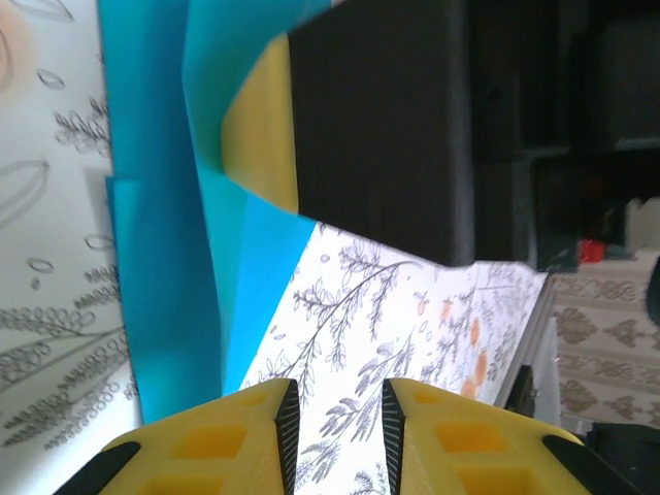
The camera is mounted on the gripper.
(1) With 2 centimeters more along my pointing direction, would I still be short of the teal paper @ [258, 241]?
Solution: Yes
(2) Before grasping the teal paper @ [258, 241], does the gripper need to go left?
Solution: Yes
(3) Before grasping, in my camera's picture, do I need to go up or down to point straight at the teal paper @ [258, 241]? Reply in plain English.
Solution: Up.
